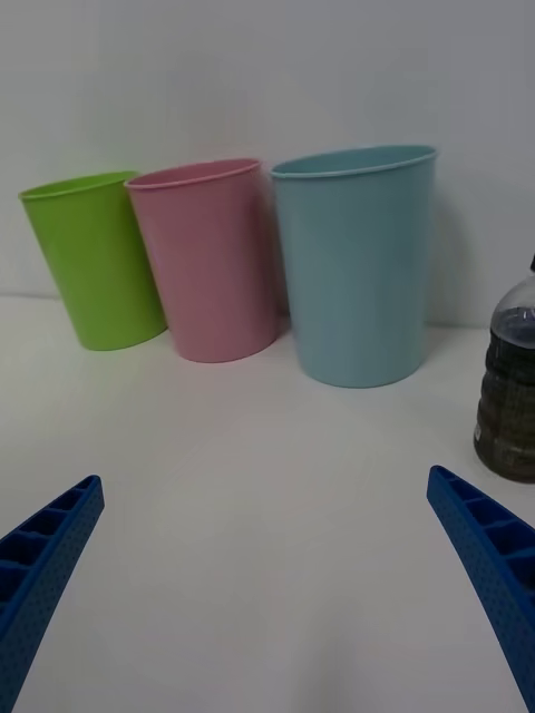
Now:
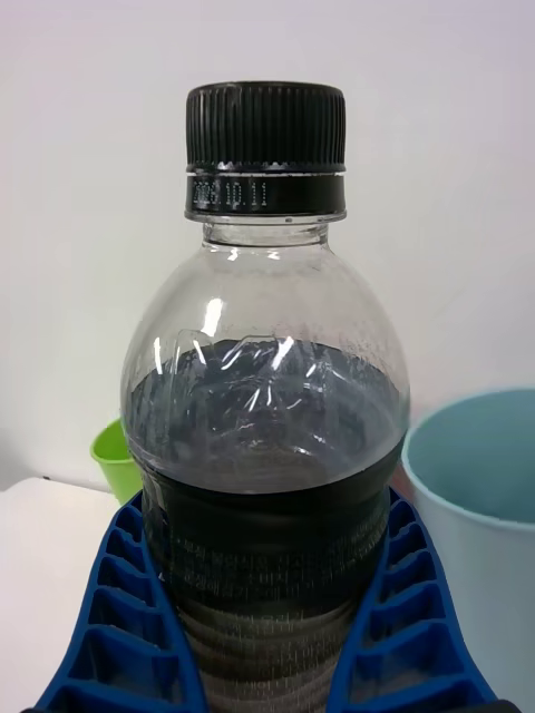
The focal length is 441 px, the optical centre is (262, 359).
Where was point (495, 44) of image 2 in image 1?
out of view
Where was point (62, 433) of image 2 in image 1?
out of view
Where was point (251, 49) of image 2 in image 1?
out of view
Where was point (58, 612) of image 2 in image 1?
out of view
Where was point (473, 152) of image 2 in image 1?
out of view
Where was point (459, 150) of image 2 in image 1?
out of view
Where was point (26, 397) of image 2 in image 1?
out of view
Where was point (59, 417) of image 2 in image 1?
out of view
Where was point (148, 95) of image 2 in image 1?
out of view
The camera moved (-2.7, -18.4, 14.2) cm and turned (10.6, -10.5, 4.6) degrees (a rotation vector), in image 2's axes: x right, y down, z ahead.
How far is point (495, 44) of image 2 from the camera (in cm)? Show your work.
Match in image 1: out of view, so can't triangulate
Depth ~ 29.3 cm
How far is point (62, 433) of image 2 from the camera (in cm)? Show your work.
Match in image 1: out of view, so can't triangulate
Depth ~ 82.7 cm
